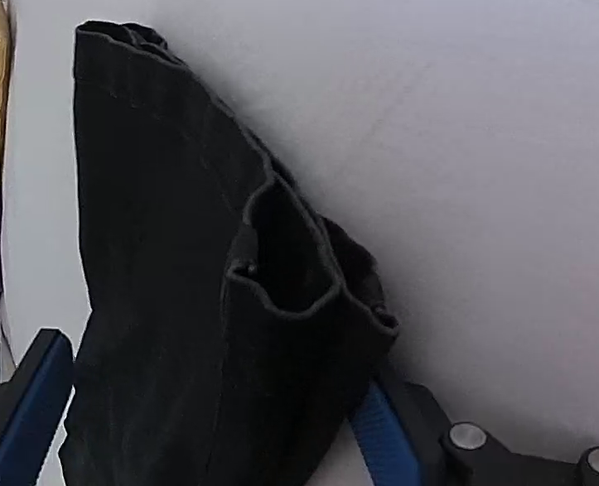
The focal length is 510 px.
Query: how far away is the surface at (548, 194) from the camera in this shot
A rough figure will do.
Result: 105 mm.
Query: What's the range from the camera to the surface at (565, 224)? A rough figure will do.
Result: 103 mm.
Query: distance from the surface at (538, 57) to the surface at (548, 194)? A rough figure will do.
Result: 31 mm.
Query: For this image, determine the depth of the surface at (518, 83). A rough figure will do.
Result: 109 mm.
